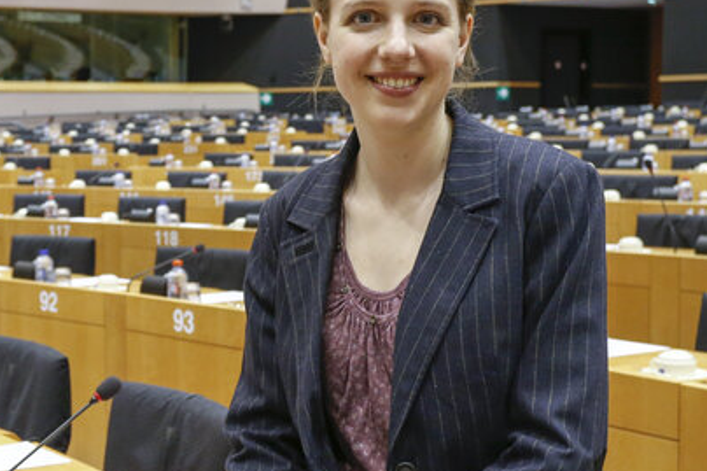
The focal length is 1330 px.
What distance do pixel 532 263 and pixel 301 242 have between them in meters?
0.28

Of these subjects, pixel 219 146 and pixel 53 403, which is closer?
pixel 53 403

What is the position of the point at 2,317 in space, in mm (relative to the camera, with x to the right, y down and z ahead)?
(-1424, 331, 5311)

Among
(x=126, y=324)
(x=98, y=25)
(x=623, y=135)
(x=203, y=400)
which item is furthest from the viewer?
(x=98, y=25)

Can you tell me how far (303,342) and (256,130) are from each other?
612 inches

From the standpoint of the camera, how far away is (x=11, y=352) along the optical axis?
3.33 metres

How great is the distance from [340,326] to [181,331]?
312 centimetres

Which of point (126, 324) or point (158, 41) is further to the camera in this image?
point (158, 41)

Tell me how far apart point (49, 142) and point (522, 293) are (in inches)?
559

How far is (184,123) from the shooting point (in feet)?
62.8

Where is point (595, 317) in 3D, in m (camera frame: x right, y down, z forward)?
(0.26, 0.09, 1.45)

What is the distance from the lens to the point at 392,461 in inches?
57.5

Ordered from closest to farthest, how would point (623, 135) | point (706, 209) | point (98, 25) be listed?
1. point (706, 209)
2. point (623, 135)
3. point (98, 25)

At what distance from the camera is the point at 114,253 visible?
22.6ft

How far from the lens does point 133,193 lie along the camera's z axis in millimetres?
9204

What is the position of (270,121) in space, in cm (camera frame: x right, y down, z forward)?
(-115, -156, 1844)

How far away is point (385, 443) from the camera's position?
1505 mm

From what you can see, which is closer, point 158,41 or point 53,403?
point 53,403

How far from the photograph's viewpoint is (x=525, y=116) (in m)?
17.3

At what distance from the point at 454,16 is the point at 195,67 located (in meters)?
23.0

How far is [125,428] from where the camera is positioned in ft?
9.13

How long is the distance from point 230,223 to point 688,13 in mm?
15251

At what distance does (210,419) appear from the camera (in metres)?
2.58
